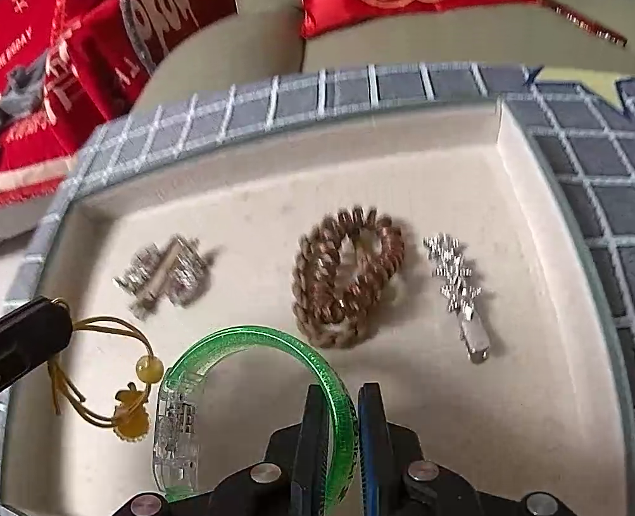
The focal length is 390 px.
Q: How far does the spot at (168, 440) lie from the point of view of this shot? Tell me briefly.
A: The spot at (168, 440) has a depth from the camera of 131 millimeters.
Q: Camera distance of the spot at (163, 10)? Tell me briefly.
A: The spot at (163, 10) sits 767 millimeters from the camera.
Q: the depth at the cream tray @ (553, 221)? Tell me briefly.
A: The camera is separated from the cream tray @ (553, 221) by 146 millimeters.
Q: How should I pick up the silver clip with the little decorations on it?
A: Gently, by its plain end
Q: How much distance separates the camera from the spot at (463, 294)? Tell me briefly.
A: In camera coordinates, the spot at (463, 294) has a depth of 162 millimeters.
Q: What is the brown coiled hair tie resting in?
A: A shallow, cream-lined box
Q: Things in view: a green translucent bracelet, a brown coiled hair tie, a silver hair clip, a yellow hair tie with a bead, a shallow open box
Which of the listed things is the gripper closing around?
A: Bracelet
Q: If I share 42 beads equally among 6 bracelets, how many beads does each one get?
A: Each bracelet gets 7 beads.
